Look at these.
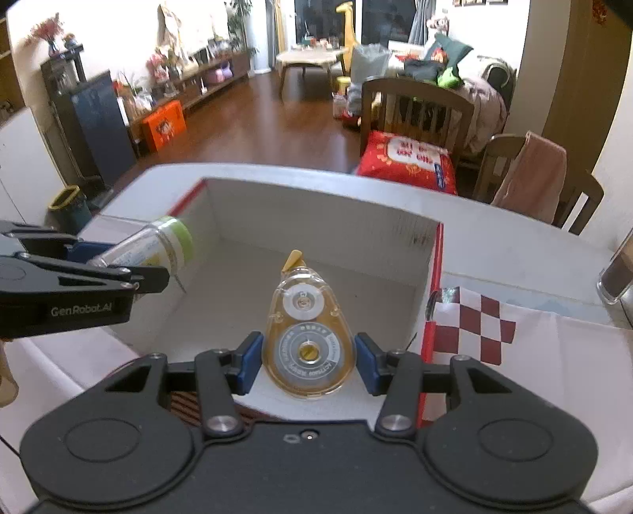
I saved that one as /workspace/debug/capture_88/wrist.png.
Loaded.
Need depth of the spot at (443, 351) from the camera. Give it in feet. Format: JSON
{"result_ft": 0.9}
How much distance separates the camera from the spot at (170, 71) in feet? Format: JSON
{"result_ft": 7.6}
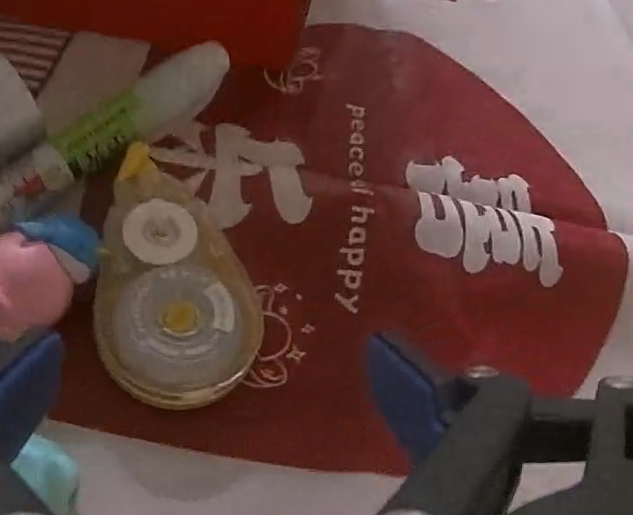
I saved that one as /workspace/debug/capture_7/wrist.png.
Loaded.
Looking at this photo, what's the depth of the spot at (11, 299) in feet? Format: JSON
{"result_ft": 0.5}
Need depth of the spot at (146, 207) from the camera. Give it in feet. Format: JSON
{"result_ft": 0.7}
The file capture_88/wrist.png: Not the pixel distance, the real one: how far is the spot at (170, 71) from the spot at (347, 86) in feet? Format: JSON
{"result_ft": 6.2}
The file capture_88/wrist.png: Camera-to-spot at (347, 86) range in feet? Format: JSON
{"result_ft": 8.8}
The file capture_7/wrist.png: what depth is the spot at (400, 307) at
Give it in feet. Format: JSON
{"result_ft": 0.7}
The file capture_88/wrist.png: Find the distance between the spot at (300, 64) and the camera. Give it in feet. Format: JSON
{"result_ft": 8.5}
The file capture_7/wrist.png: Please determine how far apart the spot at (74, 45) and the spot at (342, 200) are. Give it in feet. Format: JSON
{"result_ft": 0.5}
